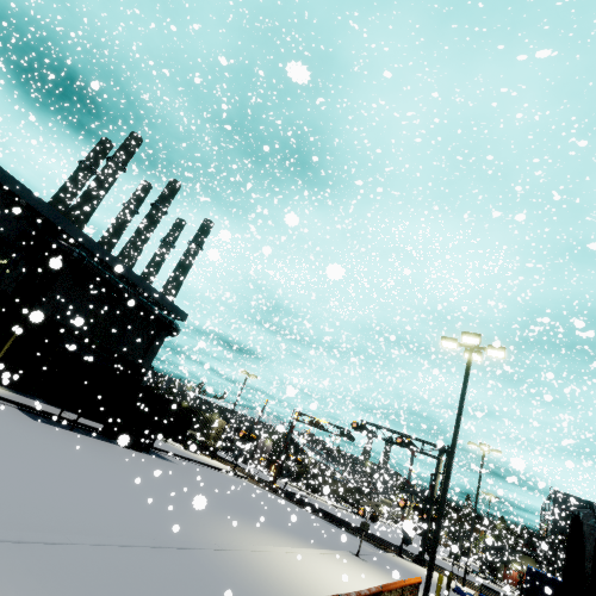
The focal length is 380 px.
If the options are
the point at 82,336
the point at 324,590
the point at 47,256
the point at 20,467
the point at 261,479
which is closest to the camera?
the point at 20,467

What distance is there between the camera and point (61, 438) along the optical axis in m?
17.1

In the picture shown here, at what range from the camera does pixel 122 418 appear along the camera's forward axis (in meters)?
22.7

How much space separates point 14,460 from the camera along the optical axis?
10.7 meters

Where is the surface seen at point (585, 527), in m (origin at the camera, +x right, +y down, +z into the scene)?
(3.12, 2.49, 4.54)

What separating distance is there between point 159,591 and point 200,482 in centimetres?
1838

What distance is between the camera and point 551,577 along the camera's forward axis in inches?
1080

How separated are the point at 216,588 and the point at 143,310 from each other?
24.5 meters

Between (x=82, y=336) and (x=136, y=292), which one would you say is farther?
(x=136, y=292)

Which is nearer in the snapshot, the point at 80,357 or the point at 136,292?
the point at 80,357

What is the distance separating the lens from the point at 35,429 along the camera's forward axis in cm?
1621

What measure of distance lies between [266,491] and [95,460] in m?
24.4

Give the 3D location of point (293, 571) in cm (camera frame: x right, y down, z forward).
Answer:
(-18, 811, 1184)

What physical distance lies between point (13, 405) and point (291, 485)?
5594 centimetres

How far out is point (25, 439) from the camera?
1378cm

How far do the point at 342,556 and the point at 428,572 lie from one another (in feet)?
19.9

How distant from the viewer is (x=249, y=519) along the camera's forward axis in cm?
1875

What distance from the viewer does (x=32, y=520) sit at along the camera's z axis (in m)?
7.54

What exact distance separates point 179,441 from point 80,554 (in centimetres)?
2190

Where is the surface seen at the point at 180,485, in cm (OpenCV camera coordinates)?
(-588, 925, 1903)

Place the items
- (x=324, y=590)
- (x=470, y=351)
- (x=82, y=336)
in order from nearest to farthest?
1. (x=324, y=590)
2. (x=470, y=351)
3. (x=82, y=336)

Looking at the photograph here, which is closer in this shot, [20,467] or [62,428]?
[20,467]

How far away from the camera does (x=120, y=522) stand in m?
9.84
